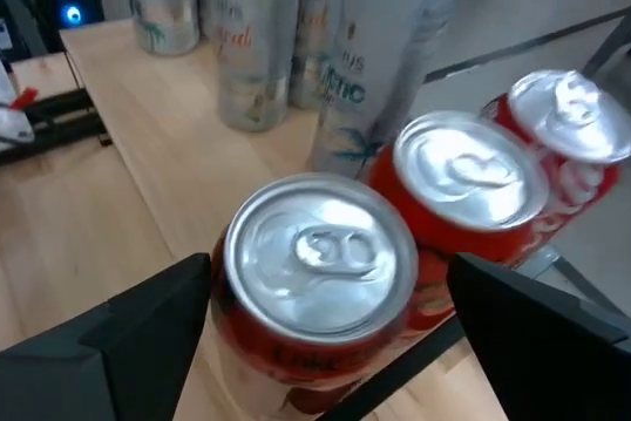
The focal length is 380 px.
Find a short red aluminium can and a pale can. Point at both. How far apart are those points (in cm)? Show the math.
Short red aluminium can: at (575, 126), depth ≈ 15.4 cm
Pale can: at (165, 17), depth ≈ 32.2 cm
Gap in the image plane ≈ 26.1 cm
Depth gap = 32.2 - 15.4 = 16.8 cm
Total distance = √(gap in the image plane² + depth gap²) = √(26.1² + 16.8²) = 31.0 cm
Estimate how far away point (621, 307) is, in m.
1.367
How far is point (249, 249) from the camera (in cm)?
10.3
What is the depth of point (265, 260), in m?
0.102
